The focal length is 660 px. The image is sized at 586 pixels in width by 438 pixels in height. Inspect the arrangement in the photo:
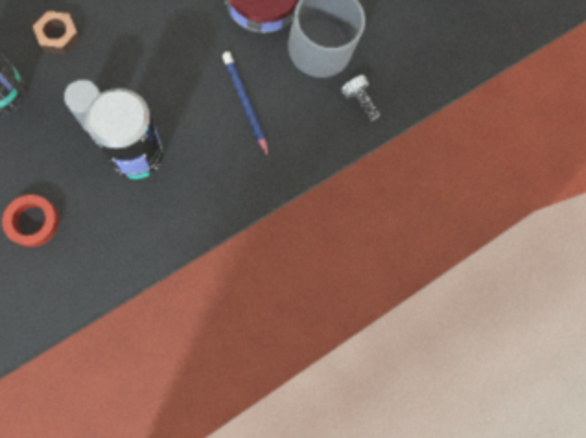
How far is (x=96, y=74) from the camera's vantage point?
0.700 metres

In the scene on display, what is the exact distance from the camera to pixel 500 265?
49.80 inches

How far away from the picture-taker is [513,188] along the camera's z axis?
171.1 centimetres

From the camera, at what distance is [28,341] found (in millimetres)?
656

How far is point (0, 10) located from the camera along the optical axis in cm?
70.1
